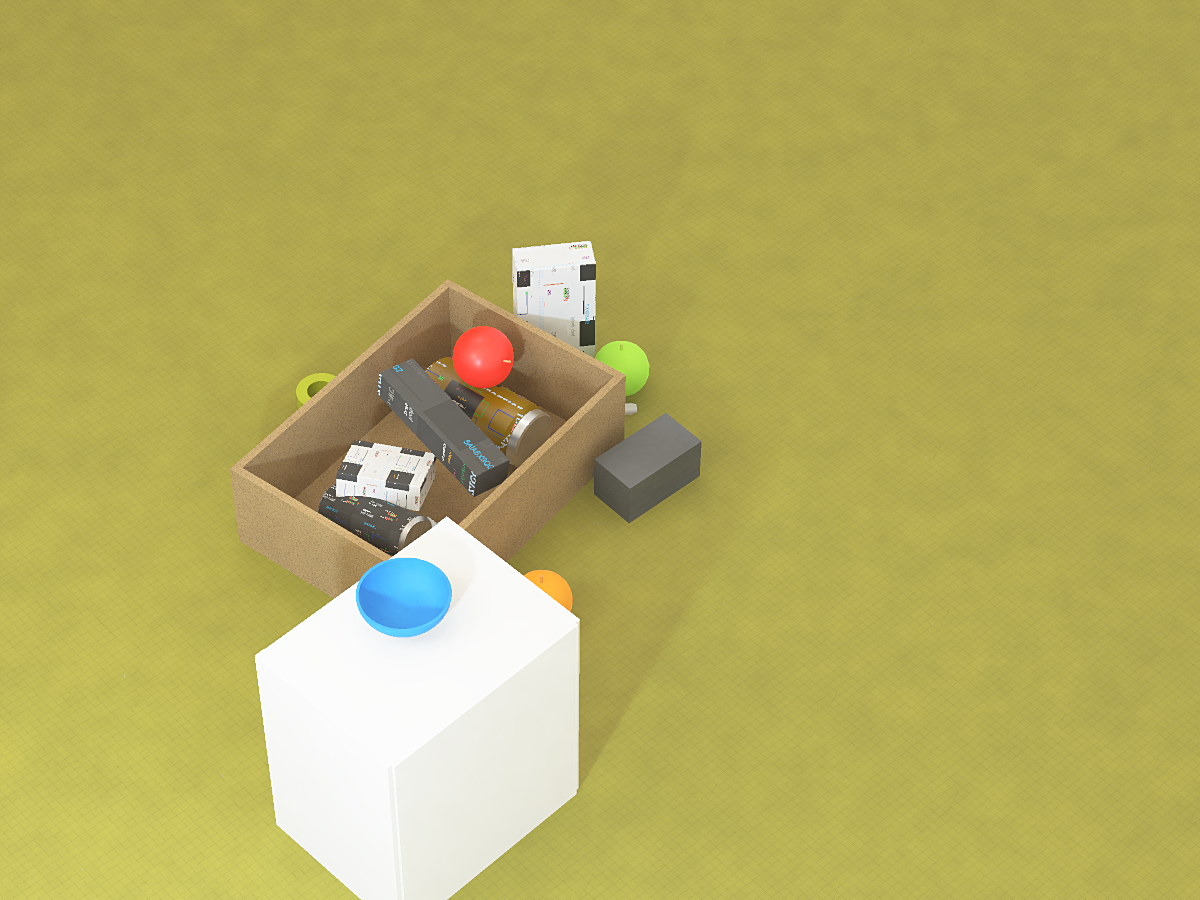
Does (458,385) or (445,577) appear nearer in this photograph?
(445,577)

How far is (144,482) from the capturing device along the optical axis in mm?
3182

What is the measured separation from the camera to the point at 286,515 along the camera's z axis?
3020 mm

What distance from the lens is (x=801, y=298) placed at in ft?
11.160

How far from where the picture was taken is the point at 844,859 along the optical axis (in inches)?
111.71

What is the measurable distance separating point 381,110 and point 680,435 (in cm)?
74.4

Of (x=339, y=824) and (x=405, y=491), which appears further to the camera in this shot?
(x=405, y=491)

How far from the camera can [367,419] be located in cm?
322.0

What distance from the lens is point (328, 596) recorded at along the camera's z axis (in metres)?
3.069

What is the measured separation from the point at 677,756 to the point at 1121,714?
48.2cm

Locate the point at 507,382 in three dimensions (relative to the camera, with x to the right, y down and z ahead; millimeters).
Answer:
(-110, -80, 3279)

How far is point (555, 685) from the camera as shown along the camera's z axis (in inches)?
107.09

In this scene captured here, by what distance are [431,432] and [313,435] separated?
0.150 metres

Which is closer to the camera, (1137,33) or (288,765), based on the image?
(288,765)

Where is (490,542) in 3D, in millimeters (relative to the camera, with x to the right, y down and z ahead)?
(-121, 102, 3047)

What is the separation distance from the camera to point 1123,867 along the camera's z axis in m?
2.834

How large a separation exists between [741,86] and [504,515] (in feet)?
2.922
